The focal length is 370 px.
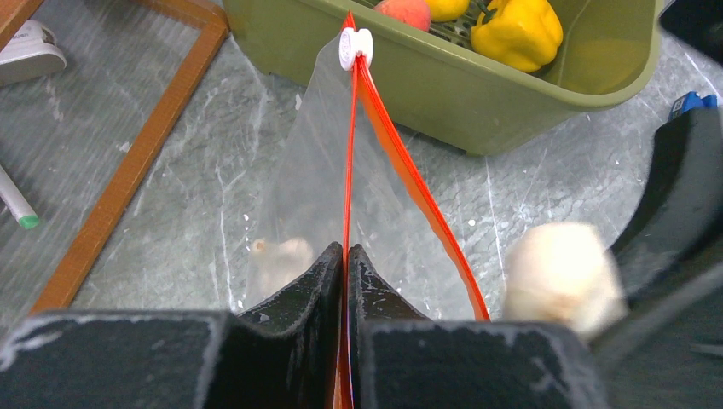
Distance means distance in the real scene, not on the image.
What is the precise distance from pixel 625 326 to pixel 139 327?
8.9 cm

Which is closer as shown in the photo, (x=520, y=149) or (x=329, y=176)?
(x=329, y=176)

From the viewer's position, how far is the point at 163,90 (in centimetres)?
37.5

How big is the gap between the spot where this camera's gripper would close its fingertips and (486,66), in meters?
0.179

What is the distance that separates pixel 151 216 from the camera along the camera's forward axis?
0.346 meters

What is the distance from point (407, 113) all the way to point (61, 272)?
33.4cm

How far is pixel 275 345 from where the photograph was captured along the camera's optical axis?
0.139 feet

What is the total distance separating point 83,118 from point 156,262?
0.530 ft

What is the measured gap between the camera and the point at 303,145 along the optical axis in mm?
394

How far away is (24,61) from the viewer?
32.1cm

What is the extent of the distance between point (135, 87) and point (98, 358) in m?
0.420

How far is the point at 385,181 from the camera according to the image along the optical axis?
1.306 ft

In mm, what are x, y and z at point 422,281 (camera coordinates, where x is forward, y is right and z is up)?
(378, 64, -77)

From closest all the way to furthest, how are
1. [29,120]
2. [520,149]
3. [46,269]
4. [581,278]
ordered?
[581,278] < [46,269] < [29,120] < [520,149]

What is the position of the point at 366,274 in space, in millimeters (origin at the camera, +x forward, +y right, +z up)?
(106, 2, -20)

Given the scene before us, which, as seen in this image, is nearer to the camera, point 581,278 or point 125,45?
point 581,278

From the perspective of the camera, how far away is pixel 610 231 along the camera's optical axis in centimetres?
43.4

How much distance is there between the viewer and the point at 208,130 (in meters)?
0.376

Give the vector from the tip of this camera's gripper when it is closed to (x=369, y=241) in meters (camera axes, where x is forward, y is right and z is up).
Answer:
(0.229, 0.015, -0.018)

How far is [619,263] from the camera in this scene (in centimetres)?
11.3

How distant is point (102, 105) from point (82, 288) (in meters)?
0.178

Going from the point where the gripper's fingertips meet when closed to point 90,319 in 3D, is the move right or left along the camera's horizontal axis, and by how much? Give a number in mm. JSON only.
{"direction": "left", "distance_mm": 19}

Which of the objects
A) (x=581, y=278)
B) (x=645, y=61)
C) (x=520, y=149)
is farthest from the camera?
(x=520, y=149)

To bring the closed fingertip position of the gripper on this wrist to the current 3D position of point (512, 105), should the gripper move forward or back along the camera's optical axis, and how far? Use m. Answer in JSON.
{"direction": "forward", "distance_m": 0.139}

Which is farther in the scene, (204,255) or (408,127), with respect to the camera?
(408,127)

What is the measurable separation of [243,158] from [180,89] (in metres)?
0.089

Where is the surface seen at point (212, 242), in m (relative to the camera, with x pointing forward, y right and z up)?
(0.350, -0.141, -0.034)
